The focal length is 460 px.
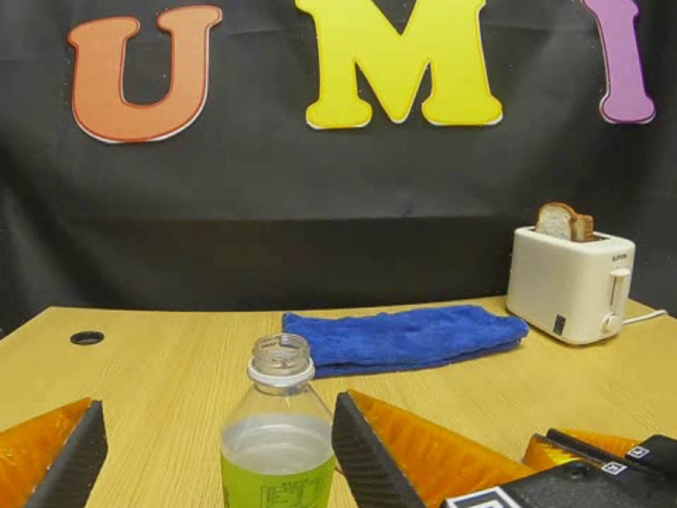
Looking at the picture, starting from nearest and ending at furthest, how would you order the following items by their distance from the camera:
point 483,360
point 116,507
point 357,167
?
point 116,507, point 483,360, point 357,167

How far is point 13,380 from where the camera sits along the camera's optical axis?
16.03 inches

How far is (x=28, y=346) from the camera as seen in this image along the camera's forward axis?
506 mm

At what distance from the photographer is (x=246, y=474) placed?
6.69 inches

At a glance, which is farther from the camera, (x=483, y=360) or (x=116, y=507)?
(x=483, y=360)

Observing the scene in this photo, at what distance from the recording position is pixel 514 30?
0.68 m

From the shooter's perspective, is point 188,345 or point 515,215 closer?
point 188,345

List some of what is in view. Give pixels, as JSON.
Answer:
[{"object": "water bottle", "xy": [279, 459]}]

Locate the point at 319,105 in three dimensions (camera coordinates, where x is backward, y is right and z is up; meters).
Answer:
(-0.685, -0.022, 0.267)

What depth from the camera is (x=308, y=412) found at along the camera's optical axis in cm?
18.1

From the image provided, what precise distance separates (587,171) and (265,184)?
0.59 metres

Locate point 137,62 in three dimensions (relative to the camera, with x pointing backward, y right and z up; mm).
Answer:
(-659, -333, 380)

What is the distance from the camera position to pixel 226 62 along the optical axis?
67.0cm

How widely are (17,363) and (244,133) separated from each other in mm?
519

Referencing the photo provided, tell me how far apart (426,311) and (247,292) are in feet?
0.97

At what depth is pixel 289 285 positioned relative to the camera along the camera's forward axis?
743mm

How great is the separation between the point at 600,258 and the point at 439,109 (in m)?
0.36

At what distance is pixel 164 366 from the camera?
0.51m
